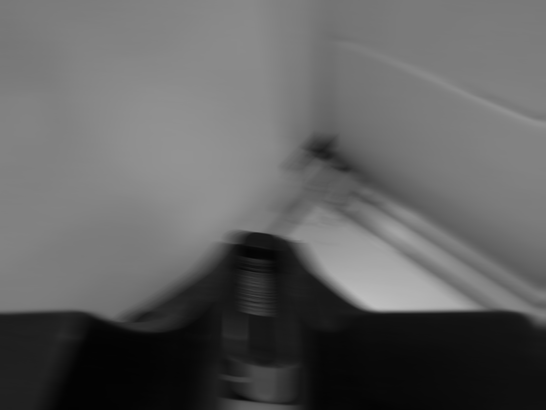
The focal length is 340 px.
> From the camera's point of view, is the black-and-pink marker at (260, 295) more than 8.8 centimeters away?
yes
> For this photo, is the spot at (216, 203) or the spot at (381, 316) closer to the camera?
the spot at (381, 316)
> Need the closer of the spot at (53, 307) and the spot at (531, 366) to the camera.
the spot at (531, 366)
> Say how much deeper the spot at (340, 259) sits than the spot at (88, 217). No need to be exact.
14 centimeters
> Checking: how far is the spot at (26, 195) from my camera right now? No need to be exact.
17 centimeters
